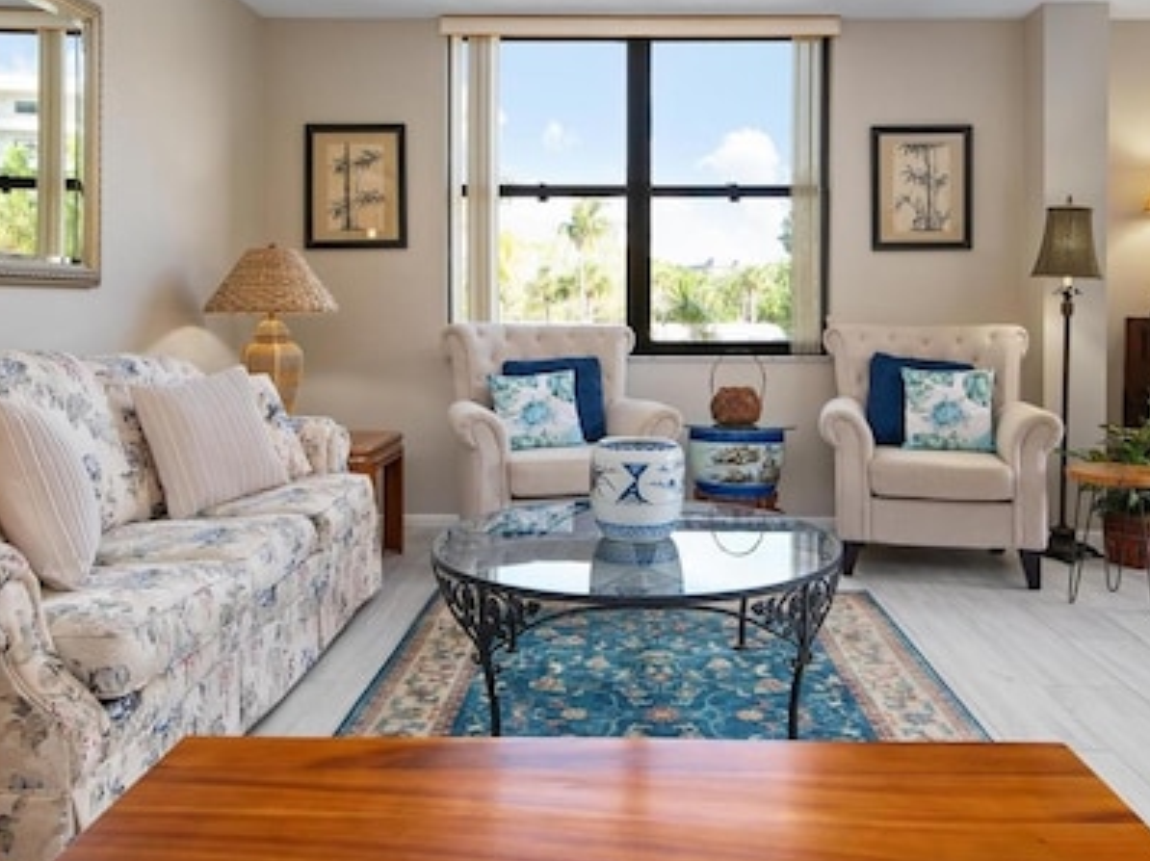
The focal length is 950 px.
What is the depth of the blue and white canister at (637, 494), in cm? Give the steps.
Edges: (637, 437), (637, 539)
True size ≈ 26.5 cm
Size in pixels = 539 - 437 = 102 px
Distance = focal length × true size / size in pixels = 950 × 26.5 / 102 = 246.8 cm
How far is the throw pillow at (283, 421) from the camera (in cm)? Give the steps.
Edges: (259, 373), (303, 478)
True size ≈ 38.9 cm
Size in pixels = √((303 - 259)² + (478 - 373)²) = 114 px
Distance = focal length × true size / size in pixels = 950 × 38.9 / 114 = 324.2 cm
